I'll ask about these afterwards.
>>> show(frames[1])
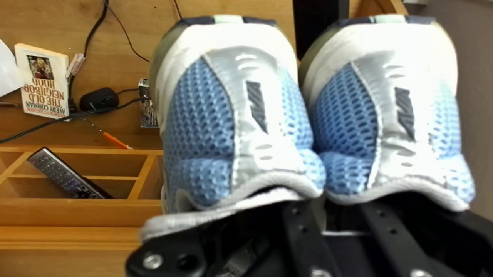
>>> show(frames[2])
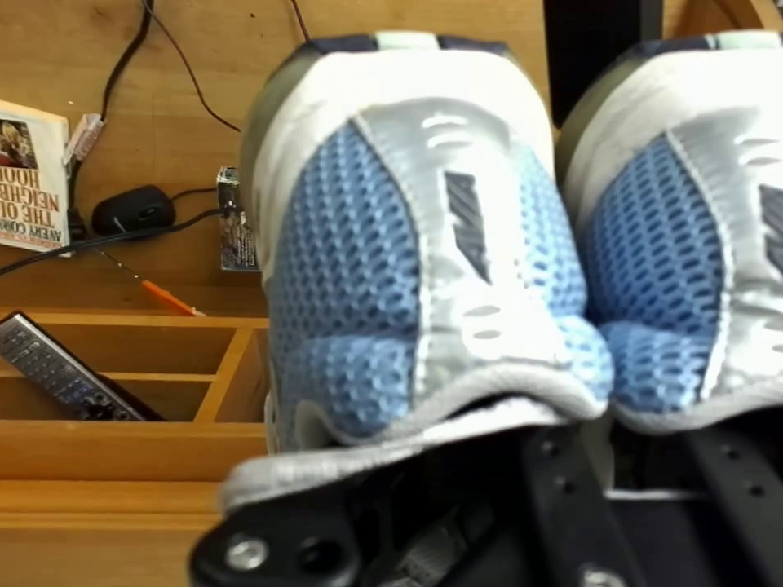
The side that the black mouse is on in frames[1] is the left.
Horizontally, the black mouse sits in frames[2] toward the left.
